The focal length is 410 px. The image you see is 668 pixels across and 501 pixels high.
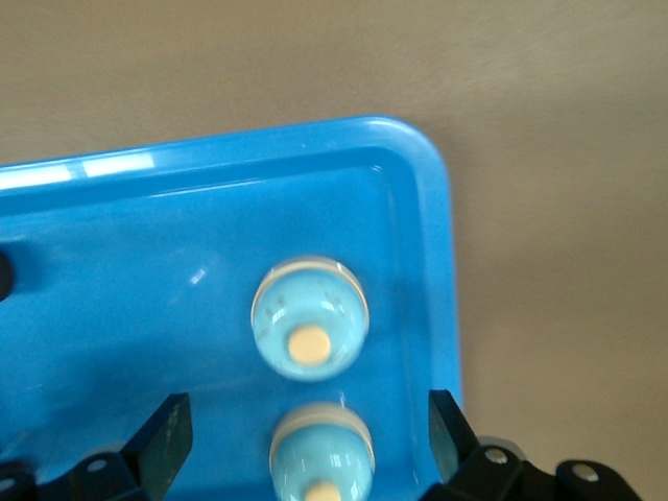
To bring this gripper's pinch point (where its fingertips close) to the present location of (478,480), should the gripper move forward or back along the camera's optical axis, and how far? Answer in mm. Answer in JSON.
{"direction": "back", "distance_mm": 69}

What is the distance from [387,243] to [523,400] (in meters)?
0.137

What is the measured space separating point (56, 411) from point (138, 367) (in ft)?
0.200

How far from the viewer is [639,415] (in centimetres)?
25.8

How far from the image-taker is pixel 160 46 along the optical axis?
200 millimetres

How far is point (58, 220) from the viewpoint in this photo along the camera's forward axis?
21.8cm

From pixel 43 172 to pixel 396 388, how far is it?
216 mm

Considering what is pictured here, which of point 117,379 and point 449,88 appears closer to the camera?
point 449,88

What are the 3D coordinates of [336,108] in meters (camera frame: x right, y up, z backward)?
(0.000, 0.075, -0.209)

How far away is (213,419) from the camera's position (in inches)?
9.90

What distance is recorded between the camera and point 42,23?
19.7cm

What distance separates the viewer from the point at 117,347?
0.238m

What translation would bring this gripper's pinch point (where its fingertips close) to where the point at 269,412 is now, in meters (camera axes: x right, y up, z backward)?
(-0.031, -0.040, -0.087)

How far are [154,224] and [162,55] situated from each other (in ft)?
0.285

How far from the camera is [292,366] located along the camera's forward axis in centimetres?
20.1

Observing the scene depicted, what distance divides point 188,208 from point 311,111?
84 millimetres

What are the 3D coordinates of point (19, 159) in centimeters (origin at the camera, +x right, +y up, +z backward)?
(-16.9, 4.9, -21.3)

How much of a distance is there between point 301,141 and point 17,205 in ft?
0.495

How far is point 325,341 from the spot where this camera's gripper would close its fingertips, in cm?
3.4

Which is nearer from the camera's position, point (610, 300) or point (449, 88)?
point (449, 88)

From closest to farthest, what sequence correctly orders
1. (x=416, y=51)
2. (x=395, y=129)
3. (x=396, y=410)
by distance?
1. (x=395, y=129)
2. (x=416, y=51)
3. (x=396, y=410)

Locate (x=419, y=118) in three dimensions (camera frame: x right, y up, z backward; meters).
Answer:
(0.043, 0.070, -0.211)

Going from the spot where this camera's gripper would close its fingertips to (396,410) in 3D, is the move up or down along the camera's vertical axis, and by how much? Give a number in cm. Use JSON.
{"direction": "down", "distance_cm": 3.8}

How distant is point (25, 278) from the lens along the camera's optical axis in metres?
0.225

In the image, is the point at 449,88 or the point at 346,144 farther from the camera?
the point at 449,88

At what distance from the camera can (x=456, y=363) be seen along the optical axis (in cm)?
21.3

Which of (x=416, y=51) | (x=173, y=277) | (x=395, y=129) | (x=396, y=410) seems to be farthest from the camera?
(x=396, y=410)
